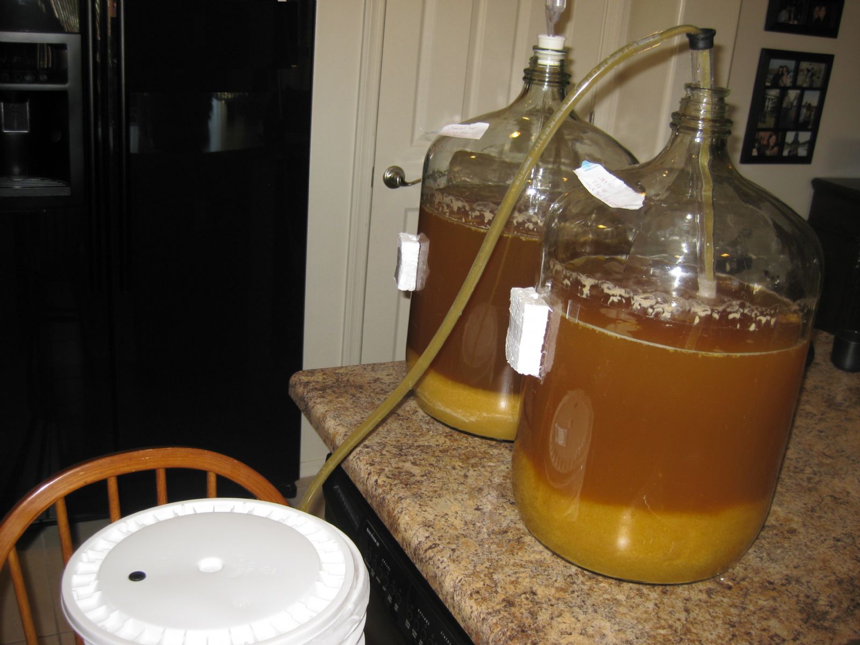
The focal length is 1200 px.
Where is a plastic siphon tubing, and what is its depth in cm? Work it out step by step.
Location: (484, 252)
Edges: (305, 510), (680, 25)
Span in the image = √((680 - 305)² + (510 - 25)²) = 613 px
True span ≈ 64.0 cm
Distance = focal length · true span / span in the image = 1200 · 64.0 / 613 = 125.3 cm
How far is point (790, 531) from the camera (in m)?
1.28
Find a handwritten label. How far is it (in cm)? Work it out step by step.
Location: (608, 187)
Edges: (578, 167), (640, 207)
Span in the image = √((640 - 578)² + (207 - 167)²) = 74 px
True span ≈ 7.1 cm
Distance = focal length · true span / span in the image = 1200 · 7.1 / 74 = 115.1 cm
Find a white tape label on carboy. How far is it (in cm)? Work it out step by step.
Location: (527, 330)
Edges: (524, 374), (528, 287)
Span in the image = √((528 - 524)² + (374 - 287)²) = 87 px
True span ≈ 8.6 cm
Distance = focal length · true span / span in the image = 1200 · 8.6 / 87 = 118.6 cm
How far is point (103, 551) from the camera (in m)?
0.98
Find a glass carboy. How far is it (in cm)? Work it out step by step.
Location: (667, 361)
Edges: (624, 576), (706, 51)
Span in the image = √((706 - 624)² + (576 - 51)²) = 531 px
True span ≈ 50.2 cm
Distance = focal length · true span / span in the image = 1200 · 50.2 / 531 = 113.4 cm
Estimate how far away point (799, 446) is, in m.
1.49
